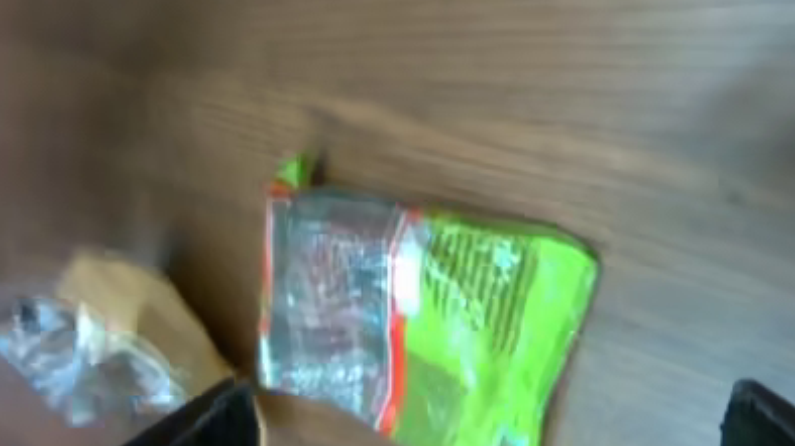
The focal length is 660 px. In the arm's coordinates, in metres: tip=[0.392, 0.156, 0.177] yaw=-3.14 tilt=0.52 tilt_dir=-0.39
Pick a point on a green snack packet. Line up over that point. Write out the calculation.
Green snack packet: at (426, 301)
Spot straight below the gripper: (707, 170)
Offset right in the image ≈ -0.116 m
Offset up in the image ≈ -0.072 m
Image right, in the arm's axes = (cos(yaw), sin(yaw)) = (cos(-3.14), sin(-3.14)) = (-1.000, -0.002)
Image up, in the arm's axes = (-sin(yaw), cos(yaw)) = (0.002, -1.000)
Move = offset right × image right + offset up × image up = -0.116 × (-1.000, -0.002) + (-0.072) × (0.002, -1.000) = (0.116, 0.072) m
Target = tip + move = (0.392, 0.156) + (0.116, 0.072) = (0.508, 0.228) m
Length of the move = √(0.116² + 0.072²) = 0.137 m
Already lined up (within 0.02 m)? 0.137 ≥ 0.02, so no
